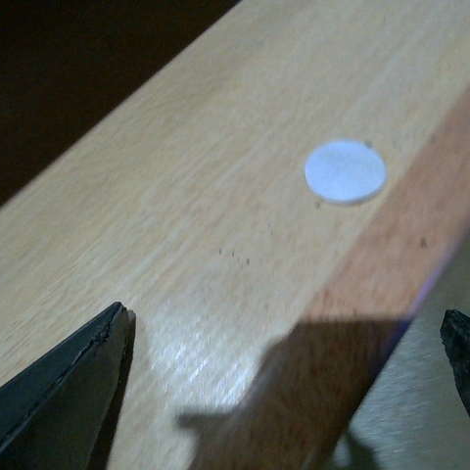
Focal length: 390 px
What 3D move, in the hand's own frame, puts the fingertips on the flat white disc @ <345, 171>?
right 0.8 in / up 1.0 in / forward 1.6 in
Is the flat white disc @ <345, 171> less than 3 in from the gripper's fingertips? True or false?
true
